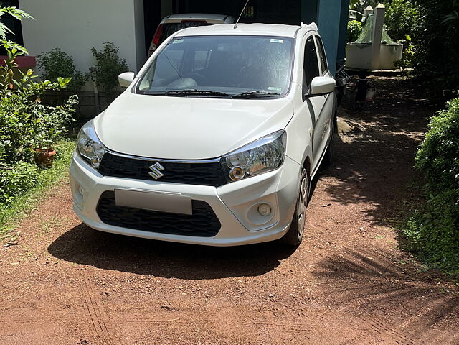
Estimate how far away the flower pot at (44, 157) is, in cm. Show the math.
Edge pixels: (34, 158), (54, 158)
True size ≈ 26.3 cm
Apparent size = 54 - 34 = 20 px
Focal length ≈ 480 px
Distance from the camera = focal length × true size / apparent size = 480 × 26.3 / 20 = 631.2 cm
